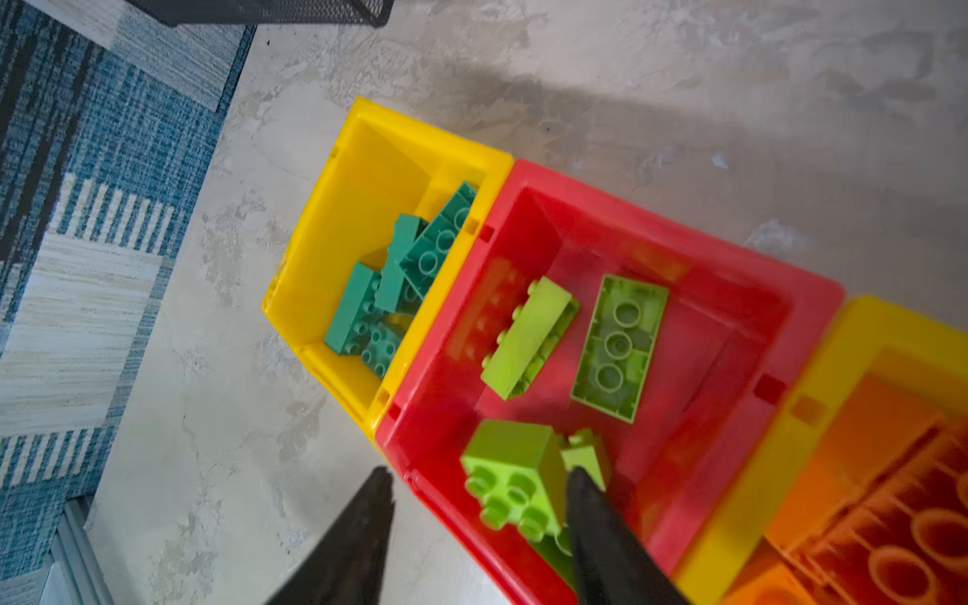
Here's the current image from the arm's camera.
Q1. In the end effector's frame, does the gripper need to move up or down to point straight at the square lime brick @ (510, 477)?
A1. down

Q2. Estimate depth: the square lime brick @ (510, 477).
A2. about 122 mm

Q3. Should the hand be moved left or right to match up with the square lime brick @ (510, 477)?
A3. right

